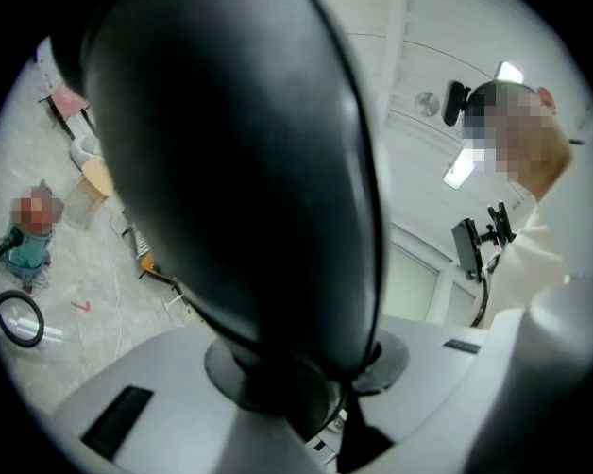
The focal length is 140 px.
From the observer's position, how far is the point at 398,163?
138.0 cm

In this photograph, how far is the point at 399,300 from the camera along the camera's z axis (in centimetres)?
162.1

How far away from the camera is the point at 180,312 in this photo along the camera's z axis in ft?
4.42

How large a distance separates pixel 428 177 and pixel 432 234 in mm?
904

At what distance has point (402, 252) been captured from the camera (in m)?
1.91

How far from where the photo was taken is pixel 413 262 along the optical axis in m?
1.83

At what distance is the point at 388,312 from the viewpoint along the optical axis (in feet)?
5.16

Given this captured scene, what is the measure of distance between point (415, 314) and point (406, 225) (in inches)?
52.31

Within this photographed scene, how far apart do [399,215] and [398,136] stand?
111.8cm

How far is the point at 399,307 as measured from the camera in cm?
158.2

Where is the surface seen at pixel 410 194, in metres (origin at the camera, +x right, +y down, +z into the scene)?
(1.474, -0.558, 1.517)

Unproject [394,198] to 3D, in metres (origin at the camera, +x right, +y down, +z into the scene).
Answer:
(1.361, -0.534, 1.725)

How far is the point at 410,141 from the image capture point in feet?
3.64

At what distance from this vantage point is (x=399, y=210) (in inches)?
69.93

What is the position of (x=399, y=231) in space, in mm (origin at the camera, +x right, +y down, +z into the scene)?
(1578, -78, 1899)
